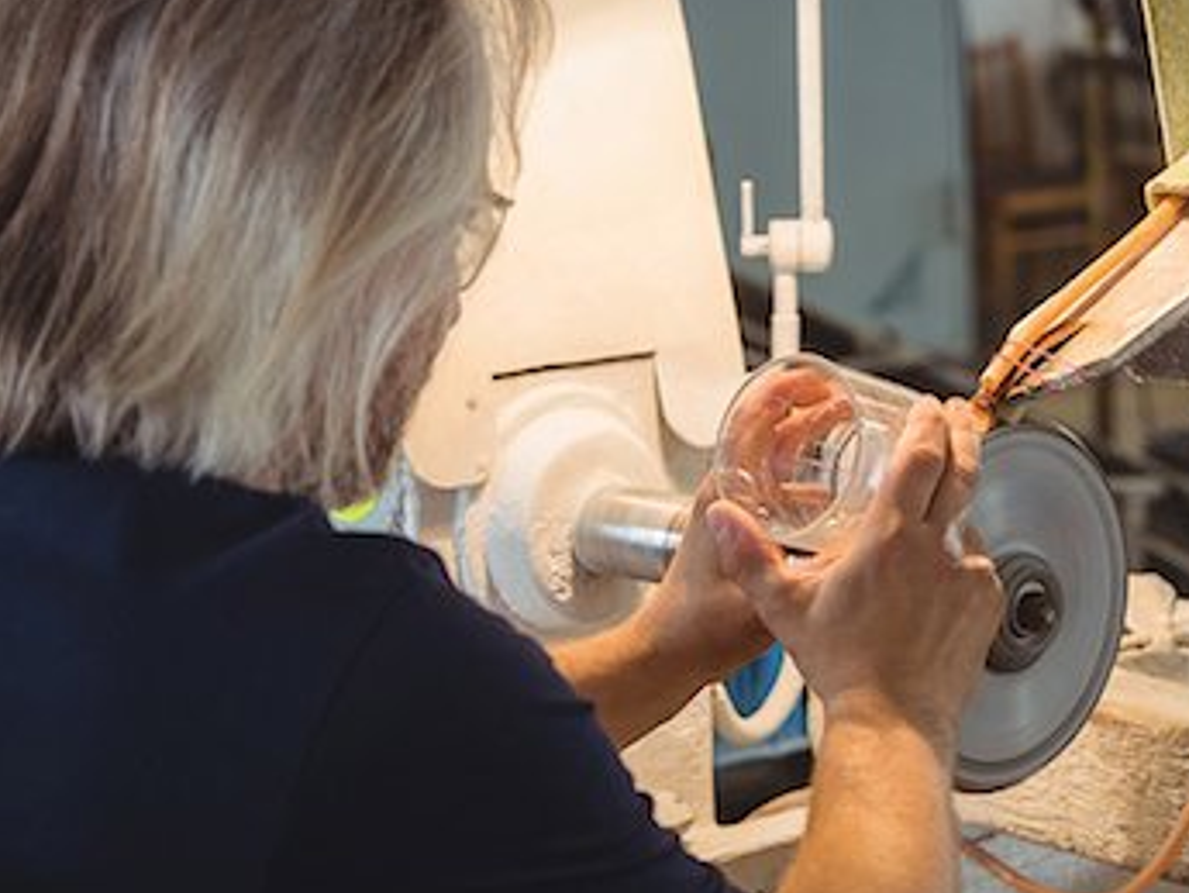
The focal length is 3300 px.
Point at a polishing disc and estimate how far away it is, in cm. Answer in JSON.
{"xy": [1042, 601], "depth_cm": 180.6}
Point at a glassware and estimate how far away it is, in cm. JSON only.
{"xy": [808, 446], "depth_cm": 177.5}
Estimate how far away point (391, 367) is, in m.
1.52
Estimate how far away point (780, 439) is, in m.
1.78
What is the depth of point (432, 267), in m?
1.51
